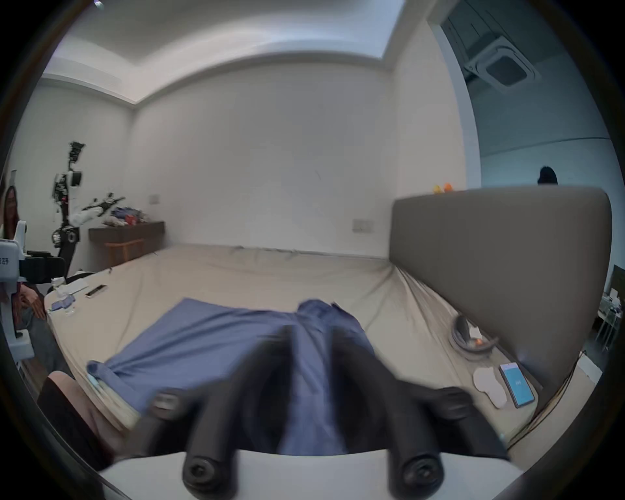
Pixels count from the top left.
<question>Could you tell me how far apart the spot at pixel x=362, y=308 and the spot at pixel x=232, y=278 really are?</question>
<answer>Best guess: 0.63 m.</answer>
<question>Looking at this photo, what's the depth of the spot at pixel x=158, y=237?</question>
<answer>About 1.52 m from the camera.</answer>
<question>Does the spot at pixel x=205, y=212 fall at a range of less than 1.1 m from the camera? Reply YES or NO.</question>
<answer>NO</answer>
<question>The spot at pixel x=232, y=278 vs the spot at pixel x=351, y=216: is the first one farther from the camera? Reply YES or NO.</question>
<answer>NO</answer>
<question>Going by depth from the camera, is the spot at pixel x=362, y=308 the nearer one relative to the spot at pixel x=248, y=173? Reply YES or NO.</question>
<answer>YES</answer>
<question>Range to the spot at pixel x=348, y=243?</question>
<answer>It's roughly 1.51 m from the lens.</answer>
